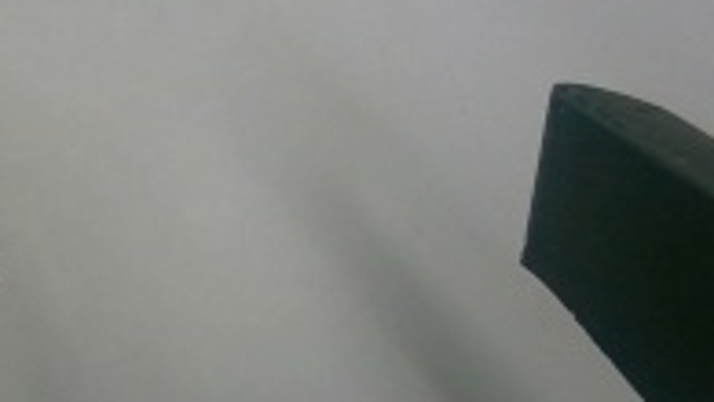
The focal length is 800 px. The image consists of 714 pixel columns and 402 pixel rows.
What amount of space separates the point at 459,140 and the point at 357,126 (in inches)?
0.85

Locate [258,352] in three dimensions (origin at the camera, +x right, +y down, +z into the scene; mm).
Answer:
(-20, 30, 160)

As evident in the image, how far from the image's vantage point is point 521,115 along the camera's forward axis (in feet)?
0.571

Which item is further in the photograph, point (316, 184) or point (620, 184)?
point (316, 184)

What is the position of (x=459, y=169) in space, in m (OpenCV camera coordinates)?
(0.020, -0.007, 0.171)

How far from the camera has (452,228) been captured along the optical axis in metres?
0.166

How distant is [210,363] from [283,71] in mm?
68

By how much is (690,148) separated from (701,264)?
0.014 metres

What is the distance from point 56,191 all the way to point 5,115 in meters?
0.028

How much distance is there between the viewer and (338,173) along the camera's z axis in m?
0.172

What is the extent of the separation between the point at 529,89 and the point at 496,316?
0.049 meters

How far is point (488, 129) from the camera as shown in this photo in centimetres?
17.4

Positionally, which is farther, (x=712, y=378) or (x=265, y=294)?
(x=265, y=294)

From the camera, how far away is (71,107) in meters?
0.185

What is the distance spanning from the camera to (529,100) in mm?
175

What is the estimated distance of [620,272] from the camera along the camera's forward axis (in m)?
0.094

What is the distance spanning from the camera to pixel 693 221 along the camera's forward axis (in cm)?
8.3

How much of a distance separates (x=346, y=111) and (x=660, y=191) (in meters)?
0.098

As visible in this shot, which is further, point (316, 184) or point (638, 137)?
point (316, 184)

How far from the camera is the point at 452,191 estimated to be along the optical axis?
0.554 ft

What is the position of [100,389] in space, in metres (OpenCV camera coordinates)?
(-0.053, 0.039, 0.159)
